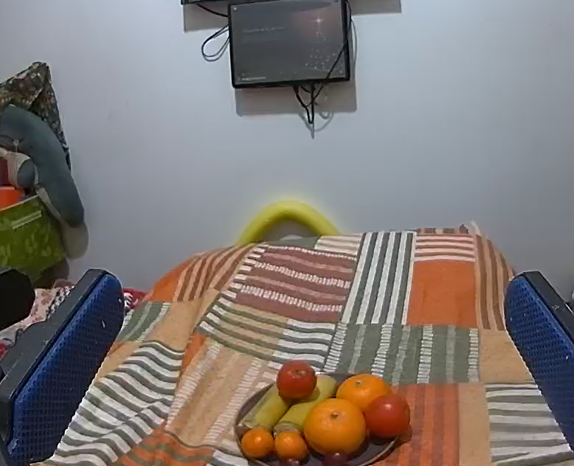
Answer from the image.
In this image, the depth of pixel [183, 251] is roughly 175 centimetres.
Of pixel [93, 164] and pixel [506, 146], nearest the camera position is pixel [506, 146].
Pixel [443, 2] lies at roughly 129 centimetres from the camera.
